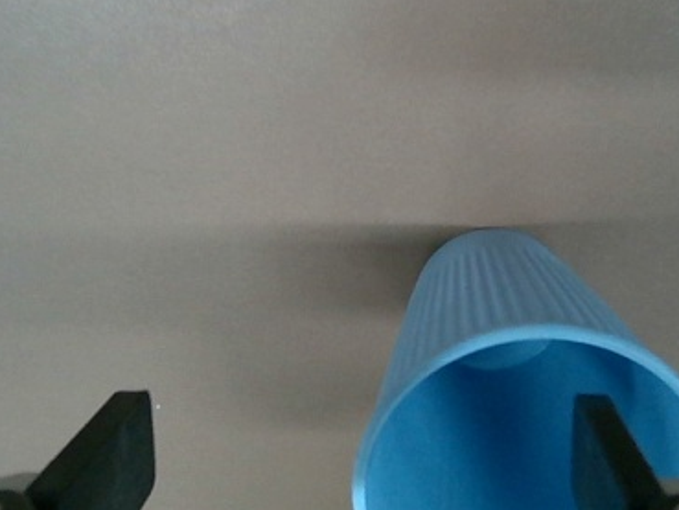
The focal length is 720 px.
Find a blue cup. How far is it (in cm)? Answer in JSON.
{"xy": [464, 509], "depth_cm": 20.0}
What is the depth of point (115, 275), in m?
0.26
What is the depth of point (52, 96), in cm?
24.7
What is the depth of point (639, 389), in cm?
19.8
